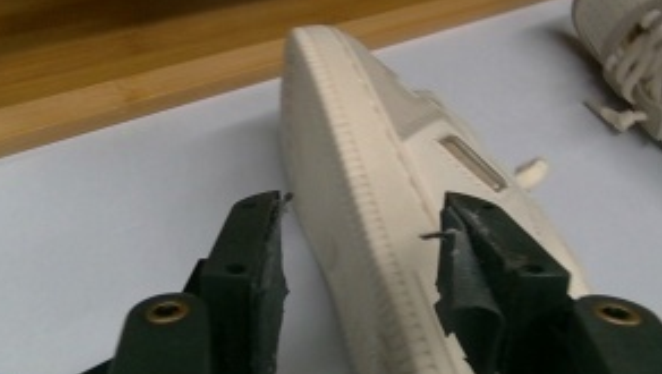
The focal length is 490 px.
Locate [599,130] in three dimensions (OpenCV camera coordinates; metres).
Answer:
(0.150, -0.032, 0.279)

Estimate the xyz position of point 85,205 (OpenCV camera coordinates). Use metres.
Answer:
(-0.102, 0.008, 0.200)

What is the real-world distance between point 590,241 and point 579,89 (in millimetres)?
119

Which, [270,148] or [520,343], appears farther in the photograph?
[270,148]

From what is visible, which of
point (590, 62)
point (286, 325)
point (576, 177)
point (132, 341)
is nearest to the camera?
point (132, 341)

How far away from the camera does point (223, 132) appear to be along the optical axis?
0.783ft

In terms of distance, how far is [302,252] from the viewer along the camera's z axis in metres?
0.199

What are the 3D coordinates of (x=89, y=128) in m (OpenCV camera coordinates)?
(-0.111, -0.027, 0.225)

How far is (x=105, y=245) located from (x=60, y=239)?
1.8 centimetres

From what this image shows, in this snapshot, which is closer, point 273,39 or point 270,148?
point 270,148

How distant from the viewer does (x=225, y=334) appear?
0.241 feet

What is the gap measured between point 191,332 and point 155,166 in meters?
0.168

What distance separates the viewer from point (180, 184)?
0.703ft

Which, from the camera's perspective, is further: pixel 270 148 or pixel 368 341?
pixel 270 148

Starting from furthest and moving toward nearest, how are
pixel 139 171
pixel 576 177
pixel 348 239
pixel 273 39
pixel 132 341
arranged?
pixel 273 39 > pixel 576 177 > pixel 139 171 > pixel 348 239 > pixel 132 341

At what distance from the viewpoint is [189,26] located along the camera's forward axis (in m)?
0.283

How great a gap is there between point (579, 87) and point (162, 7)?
0.838 ft

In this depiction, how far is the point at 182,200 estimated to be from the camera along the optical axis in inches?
8.21

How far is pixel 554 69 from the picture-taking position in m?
0.314

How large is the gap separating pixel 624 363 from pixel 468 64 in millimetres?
267

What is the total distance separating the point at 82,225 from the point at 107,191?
0.019m

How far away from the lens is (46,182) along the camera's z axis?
8.08 inches

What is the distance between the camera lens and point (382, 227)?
12.4cm
